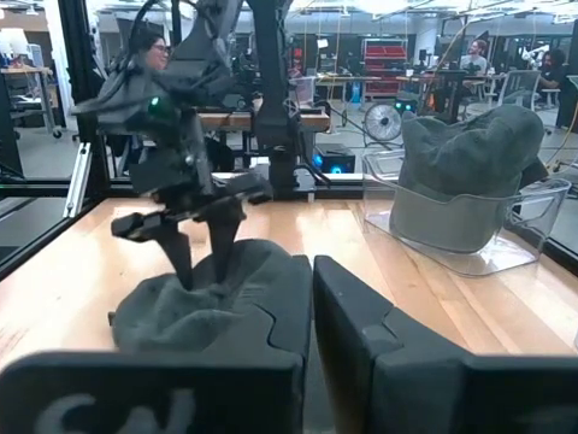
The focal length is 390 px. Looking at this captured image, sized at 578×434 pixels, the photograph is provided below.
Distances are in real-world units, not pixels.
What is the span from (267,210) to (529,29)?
166.45 inches

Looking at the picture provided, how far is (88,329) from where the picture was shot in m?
0.39

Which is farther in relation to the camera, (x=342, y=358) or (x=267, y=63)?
(x=267, y=63)

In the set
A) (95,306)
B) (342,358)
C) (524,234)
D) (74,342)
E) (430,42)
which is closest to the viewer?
(342,358)

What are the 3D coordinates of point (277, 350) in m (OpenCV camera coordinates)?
(-0.002, 0.020, 0.060)

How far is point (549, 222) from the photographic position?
53.5cm

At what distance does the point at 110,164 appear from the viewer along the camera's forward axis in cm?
79.7

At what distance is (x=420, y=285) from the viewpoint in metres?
0.49

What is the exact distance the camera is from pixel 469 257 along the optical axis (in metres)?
0.55

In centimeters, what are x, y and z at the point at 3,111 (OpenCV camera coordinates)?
(-255.5, -94.2, 339.1)

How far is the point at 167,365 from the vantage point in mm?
35

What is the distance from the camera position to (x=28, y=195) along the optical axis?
79.6cm

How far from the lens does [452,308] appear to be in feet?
1.47

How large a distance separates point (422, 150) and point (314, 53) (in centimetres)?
335.2

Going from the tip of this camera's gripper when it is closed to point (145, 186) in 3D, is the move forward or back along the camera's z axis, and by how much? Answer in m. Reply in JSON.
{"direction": "forward", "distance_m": 0.266}

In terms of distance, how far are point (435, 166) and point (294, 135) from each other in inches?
11.10

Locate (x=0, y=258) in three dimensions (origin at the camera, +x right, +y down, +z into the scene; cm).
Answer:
(-39.7, 5.7, 52.2)

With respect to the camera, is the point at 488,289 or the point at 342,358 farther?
the point at 488,289

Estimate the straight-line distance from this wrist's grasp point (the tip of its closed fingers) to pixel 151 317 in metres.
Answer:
0.30

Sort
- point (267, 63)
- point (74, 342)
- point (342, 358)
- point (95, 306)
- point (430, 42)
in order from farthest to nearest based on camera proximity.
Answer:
point (430, 42) > point (267, 63) > point (95, 306) > point (74, 342) > point (342, 358)

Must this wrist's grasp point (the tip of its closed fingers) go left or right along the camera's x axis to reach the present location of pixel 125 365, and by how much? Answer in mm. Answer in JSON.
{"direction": "left", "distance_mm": 21}

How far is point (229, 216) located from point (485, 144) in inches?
13.25

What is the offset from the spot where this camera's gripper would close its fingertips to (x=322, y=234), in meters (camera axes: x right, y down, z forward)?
(0.046, 0.009, 0.526)

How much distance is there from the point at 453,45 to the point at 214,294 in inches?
162.10

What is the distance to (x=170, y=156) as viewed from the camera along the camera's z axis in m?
0.37

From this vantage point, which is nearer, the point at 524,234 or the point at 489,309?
the point at 489,309

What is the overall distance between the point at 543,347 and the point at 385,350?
41.4cm
